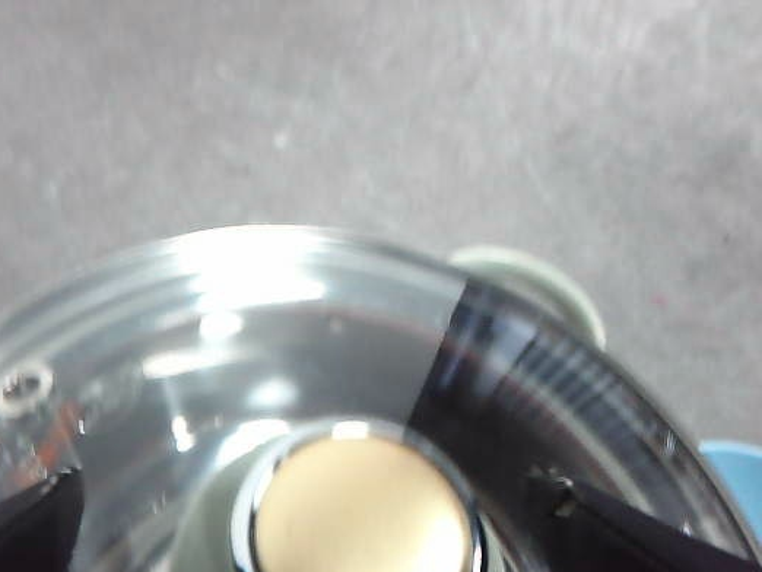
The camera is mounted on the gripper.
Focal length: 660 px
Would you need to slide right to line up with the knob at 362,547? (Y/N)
Y
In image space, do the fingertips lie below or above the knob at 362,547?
above
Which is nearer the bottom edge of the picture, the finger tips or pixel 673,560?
pixel 673,560
